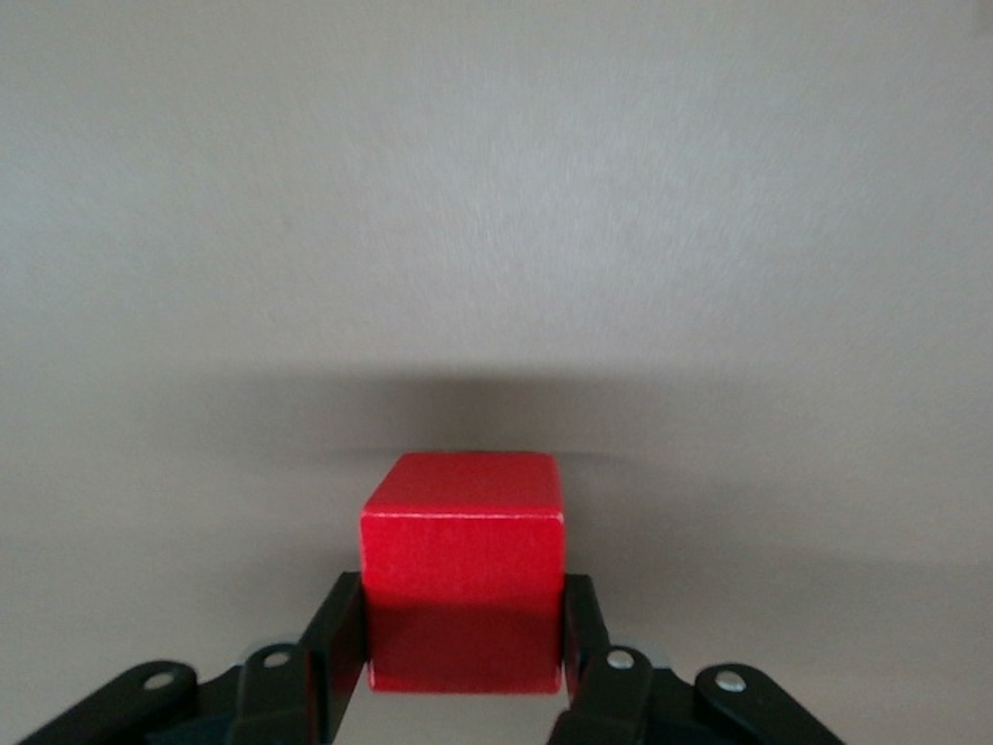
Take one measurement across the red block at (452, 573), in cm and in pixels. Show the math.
Actual size ≈ 4.9 cm
Edge pixels: (362, 573), (563, 573)
Apparent size = 563 − 362 = 201 px
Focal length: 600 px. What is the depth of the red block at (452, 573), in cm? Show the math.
Depth = focal length × actual size / apparent size = 600 × 4.9 / 201 = 14.6 cm
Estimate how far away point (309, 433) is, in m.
0.202
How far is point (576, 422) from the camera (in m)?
0.198
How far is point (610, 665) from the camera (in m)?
0.113
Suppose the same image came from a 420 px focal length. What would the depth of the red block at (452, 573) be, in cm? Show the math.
Depth = focal length × actual size / apparent size = 420 × 4.9 / 201 = 10.2 cm
